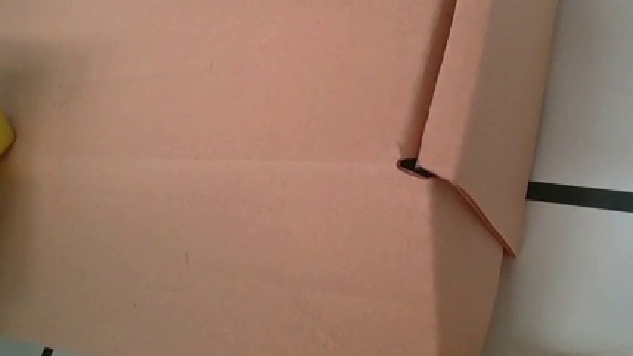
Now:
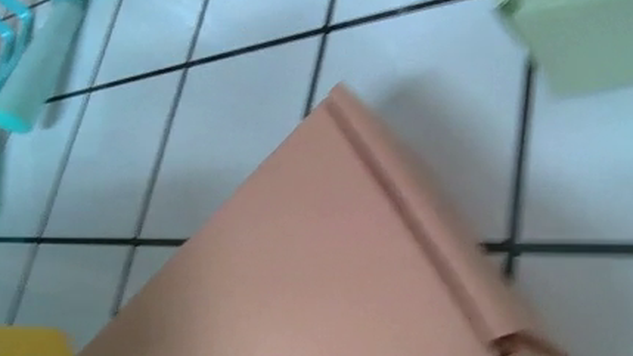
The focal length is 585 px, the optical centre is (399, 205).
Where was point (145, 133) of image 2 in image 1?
out of view
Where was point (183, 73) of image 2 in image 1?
out of view
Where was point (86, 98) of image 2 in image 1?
out of view
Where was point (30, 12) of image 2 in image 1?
out of view
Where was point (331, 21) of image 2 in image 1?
out of view
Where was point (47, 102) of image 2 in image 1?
out of view
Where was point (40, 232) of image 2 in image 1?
out of view
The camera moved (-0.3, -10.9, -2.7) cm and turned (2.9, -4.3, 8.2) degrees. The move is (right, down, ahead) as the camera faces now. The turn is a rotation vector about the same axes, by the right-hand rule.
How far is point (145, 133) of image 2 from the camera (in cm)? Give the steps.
In image 1: out of view, so can't triangulate
Depth by eye: about 31.8 cm
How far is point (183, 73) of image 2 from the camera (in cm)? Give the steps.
In image 1: out of view, so can't triangulate
Depth by eye: about 31.7 cm
